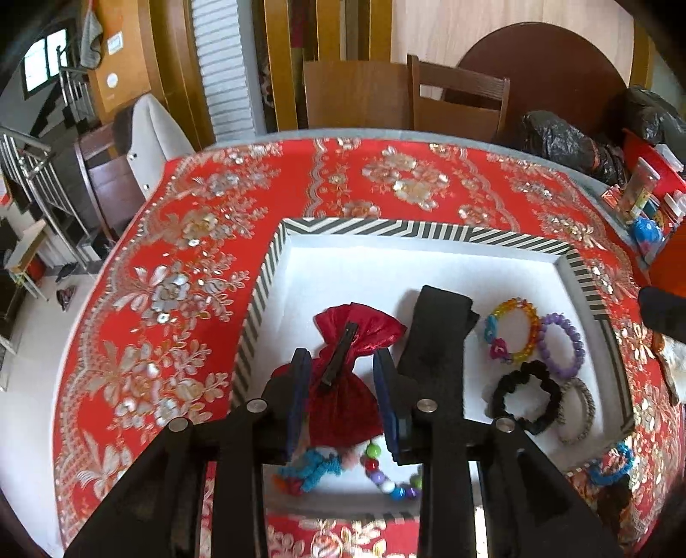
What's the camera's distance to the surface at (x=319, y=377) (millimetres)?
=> That's 158 millimetres.
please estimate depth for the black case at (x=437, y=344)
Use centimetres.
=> 16.3 centimetres, roughly.
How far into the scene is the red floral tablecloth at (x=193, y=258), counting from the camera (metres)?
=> 0.261 metres, roughly.
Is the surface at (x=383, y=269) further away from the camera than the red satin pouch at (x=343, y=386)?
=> Yes
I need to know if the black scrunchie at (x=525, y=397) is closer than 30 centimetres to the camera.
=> Yes
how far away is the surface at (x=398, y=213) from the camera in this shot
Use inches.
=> I'd say 11.8 inches.
